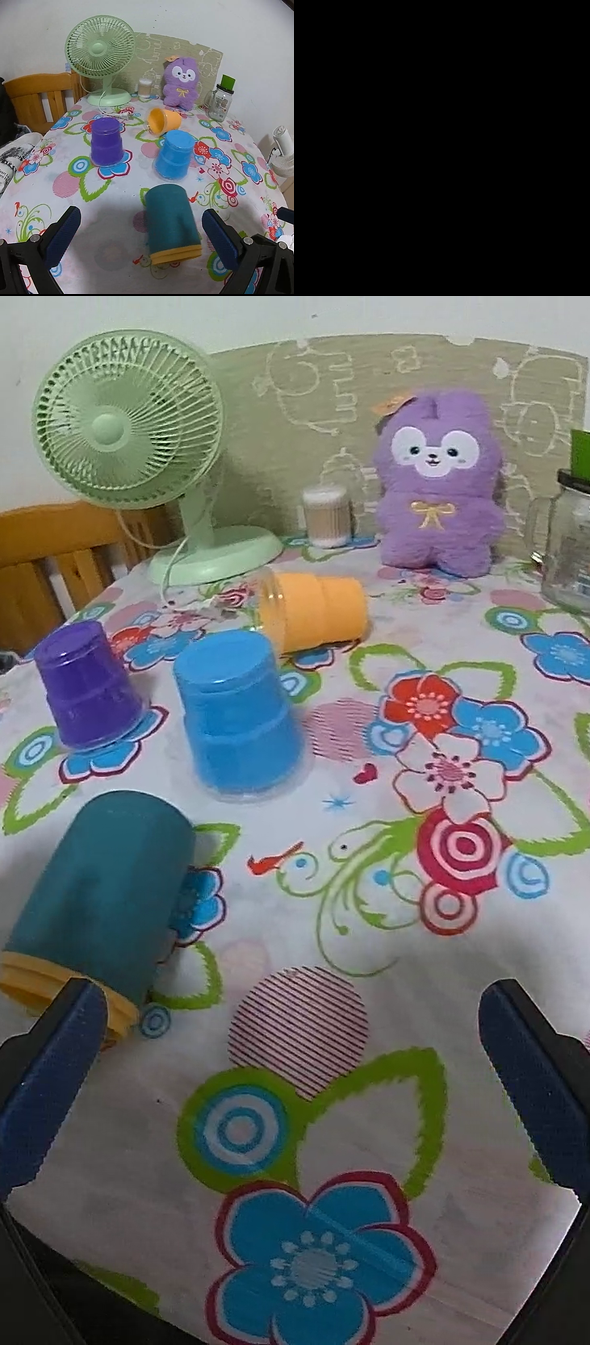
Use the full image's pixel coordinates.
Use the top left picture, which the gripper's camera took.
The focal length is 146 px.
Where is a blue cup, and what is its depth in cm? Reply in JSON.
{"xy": [173, 154], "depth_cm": 23.5}
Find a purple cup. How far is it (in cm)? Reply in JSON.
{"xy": [106, 144], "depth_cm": 25.3}
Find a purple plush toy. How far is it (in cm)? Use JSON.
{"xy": [182, 83], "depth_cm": 45.7}
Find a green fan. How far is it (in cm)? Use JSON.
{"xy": [101, 59], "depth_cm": 32.6}
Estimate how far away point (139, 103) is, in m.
0.52
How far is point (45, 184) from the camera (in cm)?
23.7
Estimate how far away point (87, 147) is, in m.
0.32
